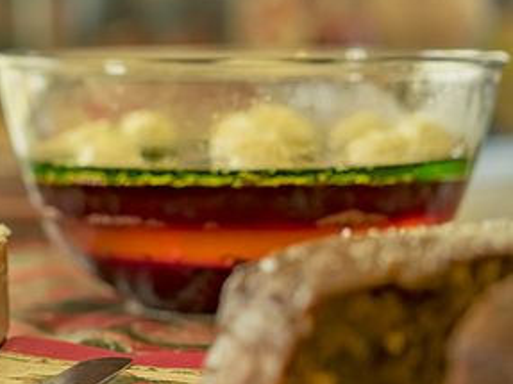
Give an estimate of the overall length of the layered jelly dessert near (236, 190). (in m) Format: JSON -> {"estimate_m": 0.22}
